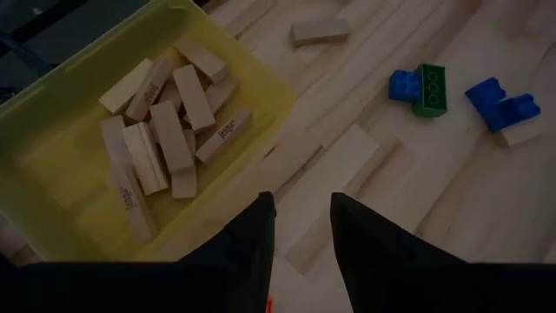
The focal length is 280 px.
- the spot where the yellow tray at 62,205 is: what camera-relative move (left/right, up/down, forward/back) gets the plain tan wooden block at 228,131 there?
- Left 6.8 inches, down 3.1 inches, back 0.5 inches
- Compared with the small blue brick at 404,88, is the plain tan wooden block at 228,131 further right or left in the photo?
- Left
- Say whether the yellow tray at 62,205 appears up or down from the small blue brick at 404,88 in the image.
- Down
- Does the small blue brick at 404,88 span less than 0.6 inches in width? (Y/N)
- N
